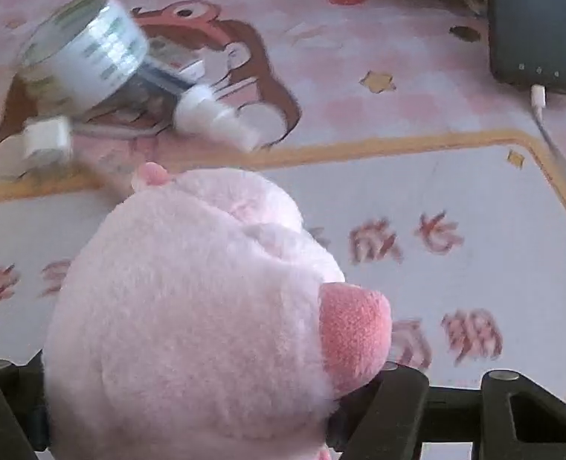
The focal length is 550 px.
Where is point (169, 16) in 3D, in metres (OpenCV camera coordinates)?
(-0.093, -0.183, 0.446)

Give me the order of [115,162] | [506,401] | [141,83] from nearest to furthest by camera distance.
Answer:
1. [506,401]
2. [115,162]
3. [141,83]

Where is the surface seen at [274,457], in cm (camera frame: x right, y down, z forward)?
(0.0, 4.0, 9.4)

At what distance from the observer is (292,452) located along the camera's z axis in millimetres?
95

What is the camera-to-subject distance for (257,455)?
0.302 ft

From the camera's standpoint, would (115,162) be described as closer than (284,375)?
No

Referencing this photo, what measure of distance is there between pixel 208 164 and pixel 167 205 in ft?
0.696

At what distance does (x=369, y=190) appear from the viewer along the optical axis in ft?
1.033

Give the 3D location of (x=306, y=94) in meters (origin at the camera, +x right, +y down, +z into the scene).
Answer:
(0.017, -0.091, 0.372)

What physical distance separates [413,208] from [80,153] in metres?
0.194

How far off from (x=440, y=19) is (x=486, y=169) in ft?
0.628

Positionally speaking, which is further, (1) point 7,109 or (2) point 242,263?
(1) point 7,109

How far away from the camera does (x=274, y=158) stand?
329mm

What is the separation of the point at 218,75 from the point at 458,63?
18.6 centimetres

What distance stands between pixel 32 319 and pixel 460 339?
20.7 cm

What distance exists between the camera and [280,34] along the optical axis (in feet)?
1.395

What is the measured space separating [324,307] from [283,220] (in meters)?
0.032

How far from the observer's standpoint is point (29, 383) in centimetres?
9.3

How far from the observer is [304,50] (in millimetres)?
412

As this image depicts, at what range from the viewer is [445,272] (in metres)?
0.278

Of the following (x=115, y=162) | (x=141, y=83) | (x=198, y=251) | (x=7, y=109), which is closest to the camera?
(x=198, y=251)

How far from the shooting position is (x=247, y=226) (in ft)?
0.357

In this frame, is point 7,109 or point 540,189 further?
point 7,109
